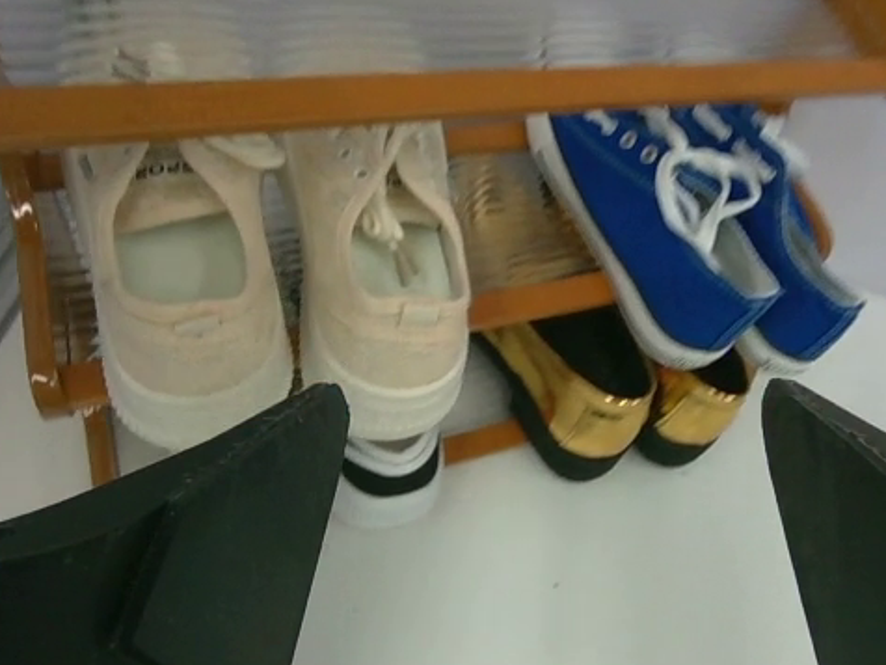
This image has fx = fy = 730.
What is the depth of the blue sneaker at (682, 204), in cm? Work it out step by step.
Real size ≈ 10.4 cm
Opposite edges: (596, 253), (752, 166)
Size in pixels = sqrt((752 - 596)^2 + (253 - 166)^2) = 179 px
Distance = focal length * real size / size in pixels = 730 * 10.4 / 179 = 42.4 cm
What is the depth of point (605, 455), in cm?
49.8
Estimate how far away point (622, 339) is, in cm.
49.1
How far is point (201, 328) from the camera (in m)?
0.28
